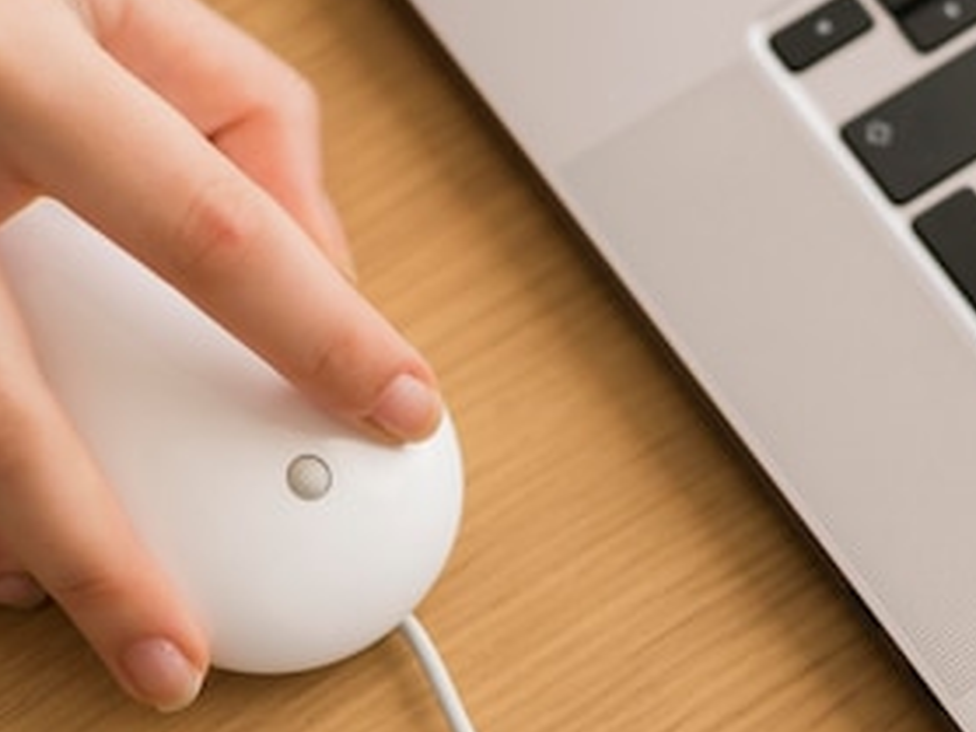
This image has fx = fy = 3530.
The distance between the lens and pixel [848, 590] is 51.1 centimetres.
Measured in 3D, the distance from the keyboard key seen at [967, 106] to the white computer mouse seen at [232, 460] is 12.5 centimetres.
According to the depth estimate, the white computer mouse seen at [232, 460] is 49.4 centimetres from the camera.
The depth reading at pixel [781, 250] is 52.5 centimetres.
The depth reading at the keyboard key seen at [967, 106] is 52.7 centimetres.
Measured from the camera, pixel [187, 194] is 50.0 centimetres away.
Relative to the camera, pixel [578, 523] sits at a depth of 52.3 centimetres.
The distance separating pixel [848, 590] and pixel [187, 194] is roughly 11.2 centimetres.
